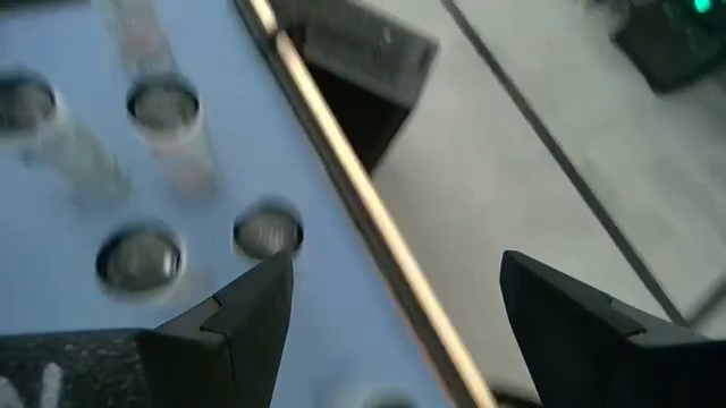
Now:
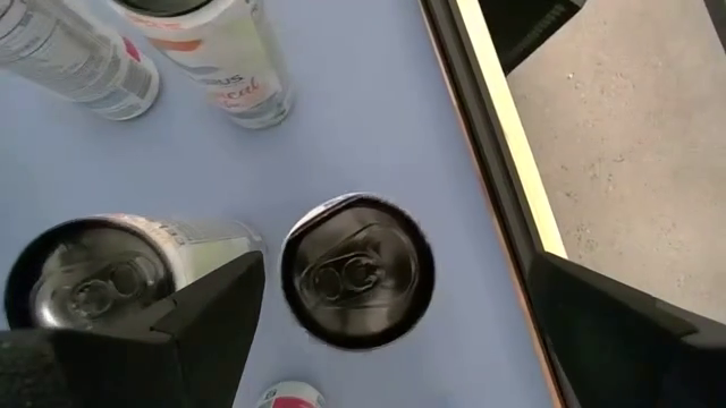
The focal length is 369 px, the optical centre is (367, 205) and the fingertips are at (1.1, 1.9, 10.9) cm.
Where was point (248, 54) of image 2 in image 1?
[200, 155]
